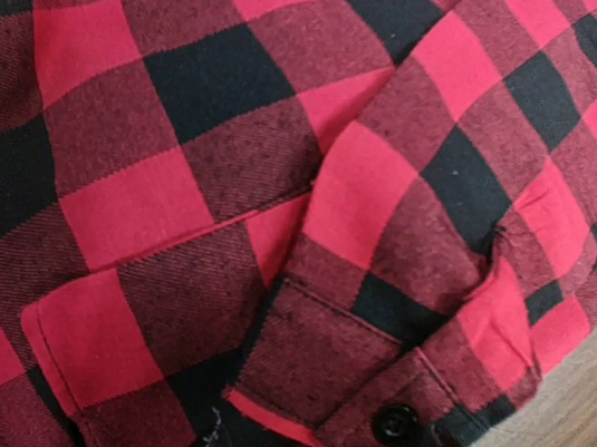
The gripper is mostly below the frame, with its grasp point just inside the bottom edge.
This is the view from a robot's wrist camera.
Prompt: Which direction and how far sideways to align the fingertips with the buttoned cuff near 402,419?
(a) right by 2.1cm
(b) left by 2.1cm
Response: a

